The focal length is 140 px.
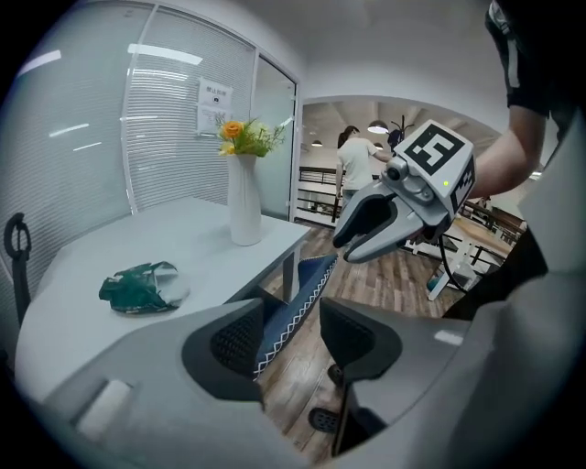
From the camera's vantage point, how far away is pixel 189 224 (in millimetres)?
485

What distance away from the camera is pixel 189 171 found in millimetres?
886

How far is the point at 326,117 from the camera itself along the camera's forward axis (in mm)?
2533

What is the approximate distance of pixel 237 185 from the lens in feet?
1.020

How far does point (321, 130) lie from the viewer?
2718 mm

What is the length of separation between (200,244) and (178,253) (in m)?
0.072

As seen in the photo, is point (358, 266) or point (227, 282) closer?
point (227, 282)

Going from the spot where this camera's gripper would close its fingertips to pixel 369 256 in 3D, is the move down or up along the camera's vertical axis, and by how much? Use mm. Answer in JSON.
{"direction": "up", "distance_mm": 24}

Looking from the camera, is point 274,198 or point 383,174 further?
point 274,198

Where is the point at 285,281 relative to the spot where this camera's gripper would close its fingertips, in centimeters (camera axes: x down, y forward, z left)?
(16.4, 47.4, 3.4)

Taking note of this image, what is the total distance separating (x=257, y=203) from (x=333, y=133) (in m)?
3.332

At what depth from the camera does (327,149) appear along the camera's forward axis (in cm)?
286.3

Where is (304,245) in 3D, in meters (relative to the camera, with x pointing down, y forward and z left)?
(0.182, 1.817, -0.177)

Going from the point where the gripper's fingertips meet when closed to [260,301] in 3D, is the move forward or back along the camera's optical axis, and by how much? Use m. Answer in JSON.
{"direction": "back", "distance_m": 0.025}

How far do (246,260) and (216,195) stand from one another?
1.108 meters

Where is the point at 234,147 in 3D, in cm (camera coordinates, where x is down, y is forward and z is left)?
(-18.9, 26.3, 12.4)

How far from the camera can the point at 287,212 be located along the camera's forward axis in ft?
8.402

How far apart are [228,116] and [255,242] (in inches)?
52.44

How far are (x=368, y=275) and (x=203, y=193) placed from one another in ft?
5.862

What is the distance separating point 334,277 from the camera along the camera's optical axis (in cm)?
130.4

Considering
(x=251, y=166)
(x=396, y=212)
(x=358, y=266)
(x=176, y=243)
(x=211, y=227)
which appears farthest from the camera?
(x=358, y=266)

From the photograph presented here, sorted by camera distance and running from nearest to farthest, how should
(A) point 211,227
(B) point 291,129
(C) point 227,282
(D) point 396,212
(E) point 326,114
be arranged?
(D) point 396,212 < (C) point 227,282 < (A) point 211,227 < (B) point 291,129 < (E) point 326,114

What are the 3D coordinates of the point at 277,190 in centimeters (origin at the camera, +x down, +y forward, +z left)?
(-68.6, 216.2, 21.4)

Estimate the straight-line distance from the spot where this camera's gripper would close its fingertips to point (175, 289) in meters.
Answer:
0.224

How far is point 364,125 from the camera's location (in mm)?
2408

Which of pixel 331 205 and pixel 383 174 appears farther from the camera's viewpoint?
pixel 331 205

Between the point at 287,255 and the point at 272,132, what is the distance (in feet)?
1.089
